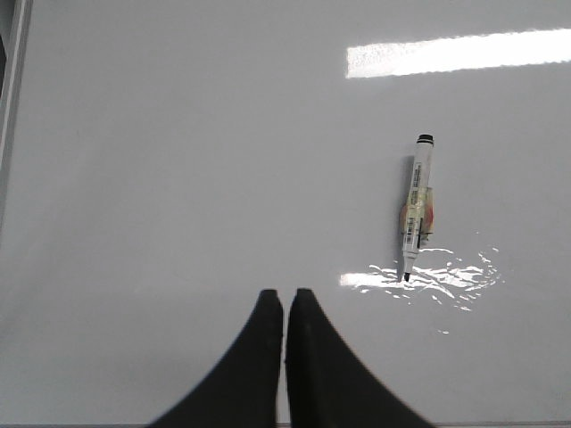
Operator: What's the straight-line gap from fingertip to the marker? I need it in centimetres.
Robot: ~30.8 centimetres.
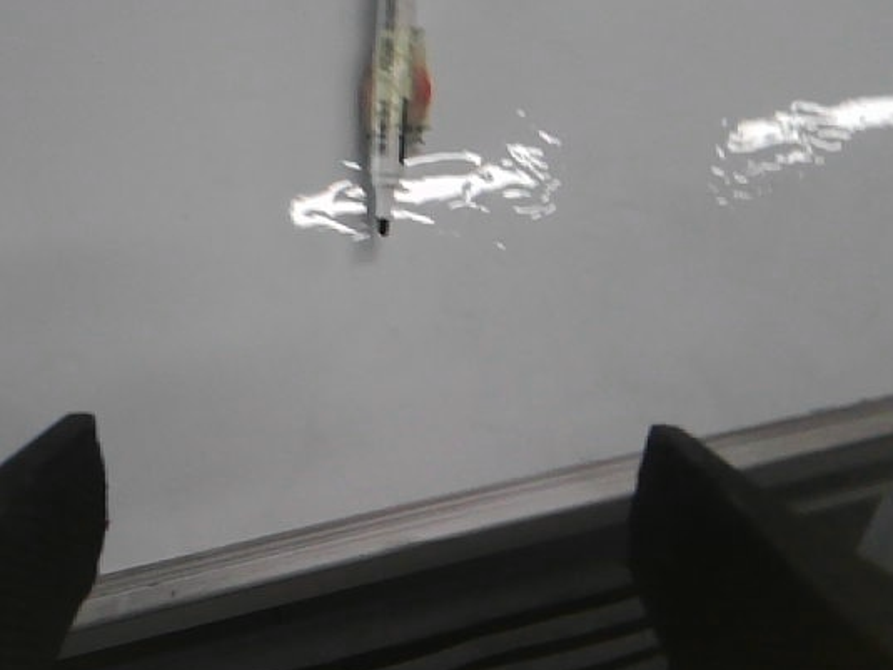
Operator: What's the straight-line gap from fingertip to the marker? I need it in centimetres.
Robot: ~23.9 centimetres.
